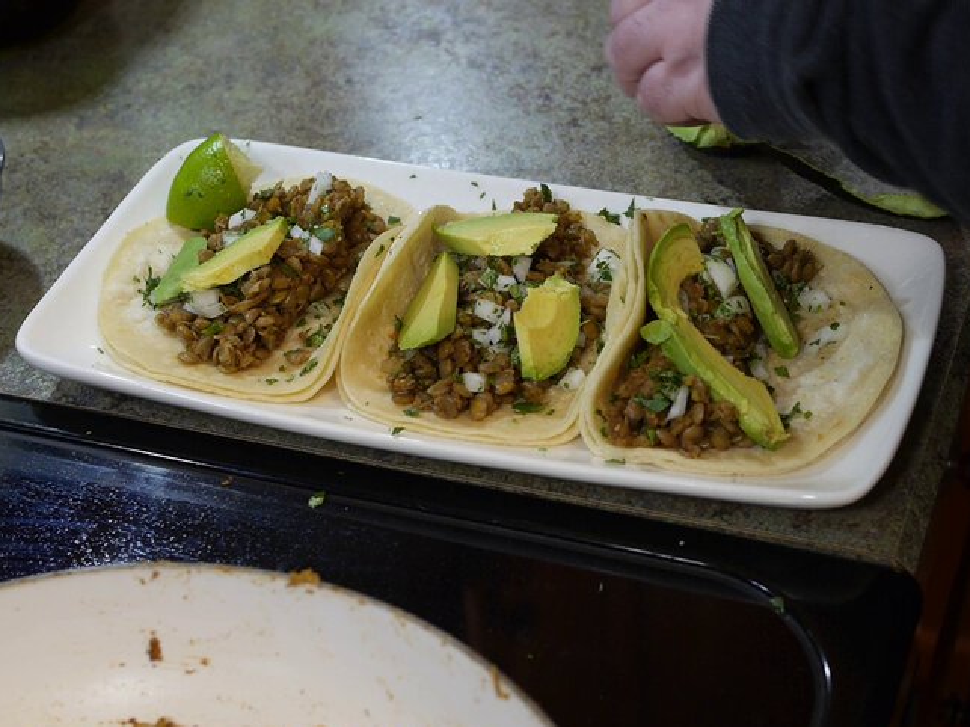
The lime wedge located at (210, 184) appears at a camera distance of 804 mm.
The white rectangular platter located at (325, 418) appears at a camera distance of 725 mm.
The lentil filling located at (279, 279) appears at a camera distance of 768 mm.
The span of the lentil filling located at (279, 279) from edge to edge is 64 mm.
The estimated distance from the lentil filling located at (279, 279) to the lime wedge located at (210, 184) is 66 mm.
